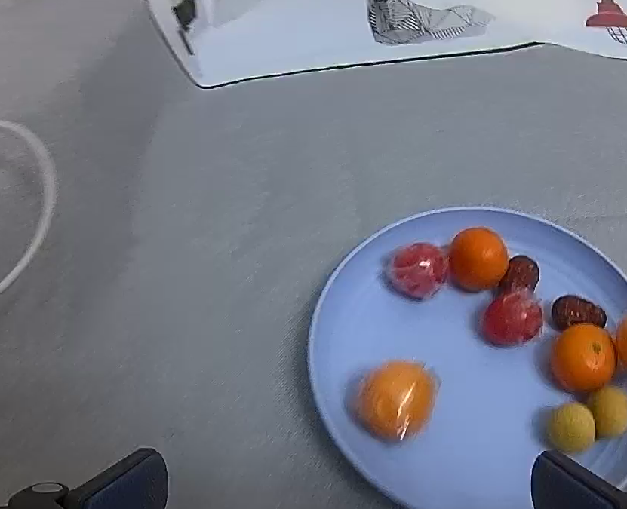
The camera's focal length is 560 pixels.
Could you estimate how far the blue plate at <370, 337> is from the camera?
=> 30.3 cm.
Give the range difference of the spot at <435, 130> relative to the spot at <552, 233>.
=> 10.2 cm.
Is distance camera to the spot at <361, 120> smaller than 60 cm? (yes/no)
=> Yes.
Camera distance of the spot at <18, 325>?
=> 23.3 cm.
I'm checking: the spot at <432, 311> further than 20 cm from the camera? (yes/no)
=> Yes.
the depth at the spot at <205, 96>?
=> 47.3 cm.
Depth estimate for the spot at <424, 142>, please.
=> 41.7 cm.
